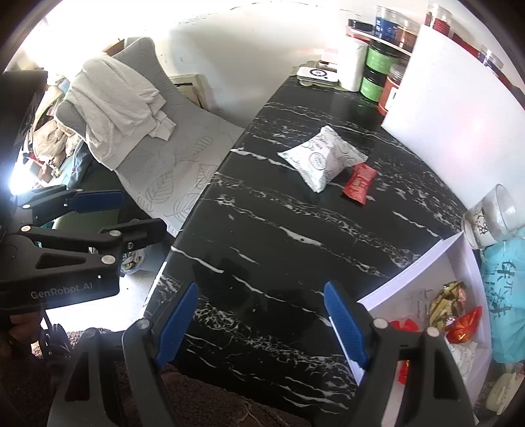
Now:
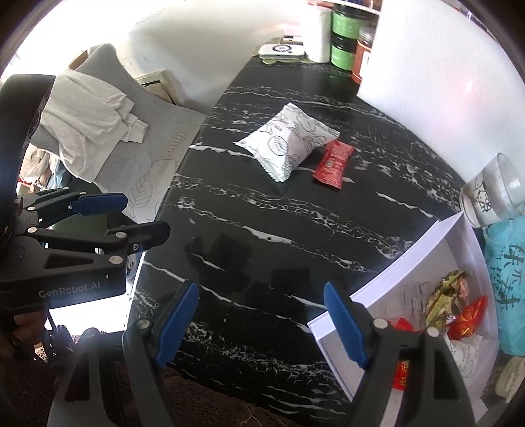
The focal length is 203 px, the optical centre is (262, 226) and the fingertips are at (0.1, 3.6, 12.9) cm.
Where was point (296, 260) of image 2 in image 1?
[323, 261]
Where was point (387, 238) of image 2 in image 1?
[399, 250]
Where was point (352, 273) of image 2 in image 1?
[368, 276]
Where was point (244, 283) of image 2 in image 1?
[275, 277]
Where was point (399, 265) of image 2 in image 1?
[407, 273]
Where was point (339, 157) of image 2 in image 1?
[365, 178]
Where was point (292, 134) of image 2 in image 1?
[330, 153]
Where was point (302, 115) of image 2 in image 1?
[337, 137]
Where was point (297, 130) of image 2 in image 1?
[334, 150]
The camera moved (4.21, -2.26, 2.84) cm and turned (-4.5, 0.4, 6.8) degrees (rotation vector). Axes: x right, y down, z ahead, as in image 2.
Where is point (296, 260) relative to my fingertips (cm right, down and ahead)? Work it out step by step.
Match in image 1: (323, 261)
Lens distortion: too large to triangulate
Estimated depth ≈ 21.8 cm
Right of the camera ≈ 3.7 cm
Down from the camera ≈ 3.8 cm
Offset = (right, down, depth) − fingertips = (3.7, 3.8, 21.8) − (0.1, 3.6, 12.9) = (3.6, 0.2, 8.9) cm
Between the fingers? no
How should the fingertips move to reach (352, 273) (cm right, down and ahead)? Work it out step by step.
Match in image 1: (368, 276)
Lens distortion: large, but it mostly cancels out here
With the camera's turn undone = (368, 276) rotated by (4.5, -0.4, -6.8) degrees = (369, 247)
Parallax in y = 247 − 273 = -26 px
Pixels from centre = 247 − 226 = 21 px
Depth = (focal length × move down − pixels from centre × move ahead) / parallax = (203 × (-2.26) − 21 × 2.84) / (-26) = (-458.78 − 59.64) / (-26) = -518.42 / (-26) = 19.9 cm
Right of the camera ≈ 9.8 cm
Down from the camera ≈ 5.1 cm
Offset = (right, down, depth) − fingertips = (9.8, 5.1, 19.9) − (0.1, 3.6, 12.9) = (9.7, 1.5, 7.0) cm
Between the fingers? no
